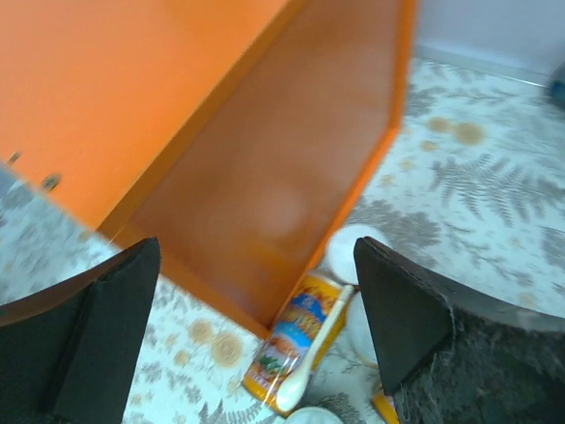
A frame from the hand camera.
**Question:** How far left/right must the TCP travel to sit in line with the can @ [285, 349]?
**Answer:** 2.6 centimeters to the right

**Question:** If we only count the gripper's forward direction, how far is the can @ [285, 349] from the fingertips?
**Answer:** 4.4 centimeters

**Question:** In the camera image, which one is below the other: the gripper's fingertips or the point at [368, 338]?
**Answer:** the point at [368, 338]

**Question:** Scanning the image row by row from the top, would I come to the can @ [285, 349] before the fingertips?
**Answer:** no

